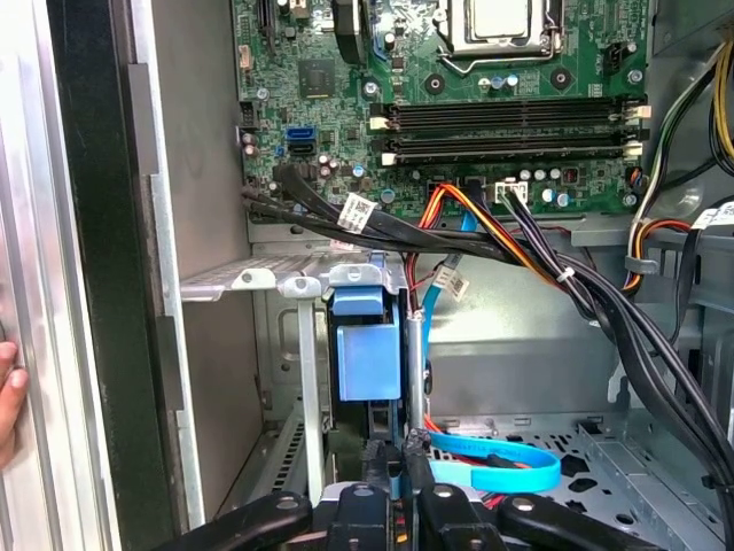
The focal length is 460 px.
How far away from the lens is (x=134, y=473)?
0.481 ft

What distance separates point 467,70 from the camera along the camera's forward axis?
269 millimetres

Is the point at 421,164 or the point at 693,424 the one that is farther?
the point at 421,164

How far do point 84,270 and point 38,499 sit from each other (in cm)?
31.9

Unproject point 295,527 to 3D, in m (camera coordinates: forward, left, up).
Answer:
(0.099, 0.016, -0.054)

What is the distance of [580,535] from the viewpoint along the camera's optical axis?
95 millimetres

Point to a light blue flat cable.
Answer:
[525, 479]

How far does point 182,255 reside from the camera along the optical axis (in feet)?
0.64

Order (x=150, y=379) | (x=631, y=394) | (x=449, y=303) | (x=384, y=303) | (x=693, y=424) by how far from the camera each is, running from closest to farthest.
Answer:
1. (x=150, y=379)
2. (x=384, y=303)
3. (x=693, y=424)
4. (x=631, y=394)
5. (x=449, y=303)

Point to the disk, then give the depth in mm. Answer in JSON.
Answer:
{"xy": [368, 356], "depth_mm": 155}

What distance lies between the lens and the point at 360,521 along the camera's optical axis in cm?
9.6

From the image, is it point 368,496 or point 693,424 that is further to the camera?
point 693,424

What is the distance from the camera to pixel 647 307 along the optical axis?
0.26 m

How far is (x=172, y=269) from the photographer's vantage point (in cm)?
14.2

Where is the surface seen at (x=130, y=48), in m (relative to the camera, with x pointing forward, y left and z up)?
(0.131, 0.069, 0.068)

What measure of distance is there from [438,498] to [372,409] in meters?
0.06

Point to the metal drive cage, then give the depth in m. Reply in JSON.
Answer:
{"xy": [288, 277], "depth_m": 0.155}

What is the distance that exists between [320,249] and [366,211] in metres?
0.09

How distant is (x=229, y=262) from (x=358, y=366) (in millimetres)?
131

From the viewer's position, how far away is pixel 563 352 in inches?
12.38
